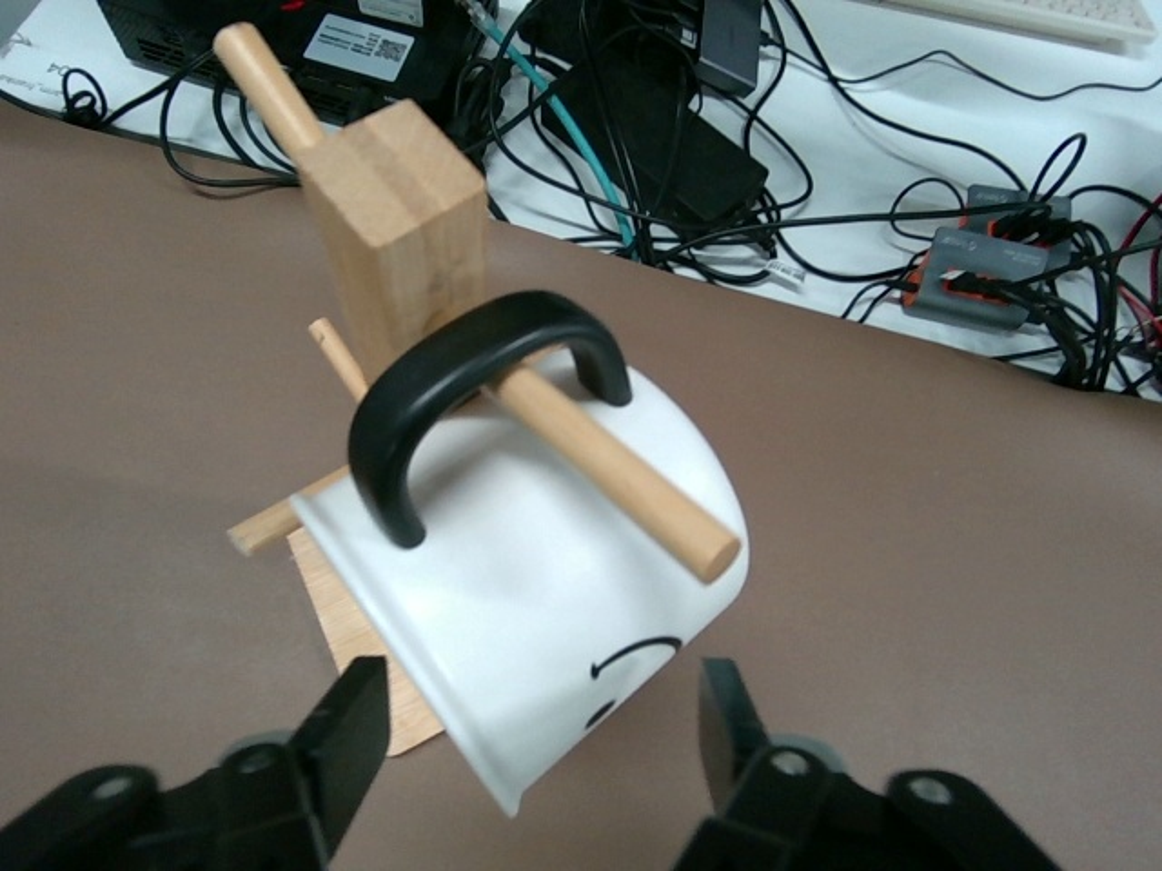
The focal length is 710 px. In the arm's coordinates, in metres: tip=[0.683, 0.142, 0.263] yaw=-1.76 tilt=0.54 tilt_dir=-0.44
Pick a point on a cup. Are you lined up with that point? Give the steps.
Cup: at (547, 581)
Going straight down, the gripper lands at: (542, 709)
Offset right in the picture ≈ -0.001 m
Offset up in the picture ≈ 0.022 m
Picture right, in the arm's axes = (cos(yaw), sin(yaw)) = (cos(-1.76), sin(-1.76)) = (-0.188, -0.982)
Picture up, in the arm's axes = (-sin(yaw), cos(yaw)) = (0.982, -0.188)
Move = offset right × picture right + offset up × picture up = -0.001 × (-0.188, -0.982) + 0.022 × (0.982, -0.188) = (0.022, -0.003) m
Goal = tip + move = (0.683, 0.142) + (0.022, -0.003) = (0.705, 0.139) m
Distance to move = √(0.022² + (-0.003)²) = 0.022 m
Lined up (within 0.02 m)? 0.022 ≥ 0.02, so no
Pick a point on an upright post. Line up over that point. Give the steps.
Upright post: at (391, 209)
Going straight down, the gripper lands at: (542, 709)
Offset right in the picture ≈ -0.033 m
Offset up in the picture ≈ 0.076 m
Picture right, in the arm's axes = (cos(yaw), sin(yaw)) = (cos(-1.76), sin(-1.76)) = (-0.188, -0.982)
Picture up, in the arm's axes = (-sin(yaw), cos(yaw)) = (0.982, -0.188)
Move = offset right × picture right + offset up × picture up = -0.033 × (-0.188, -0.982) + 0.076 × (0.982, -0.188) = (0.081, 0.018) m
Goal = tip + move = (0.683, 0.142) + (0.081, 0.018) = (0.764, 0.160) m
Distance to move = √(0.081² + 0.018²) = 0.083 m
Already lined up (within 0.02 m)? 0.083 ≥ 0.02, so no
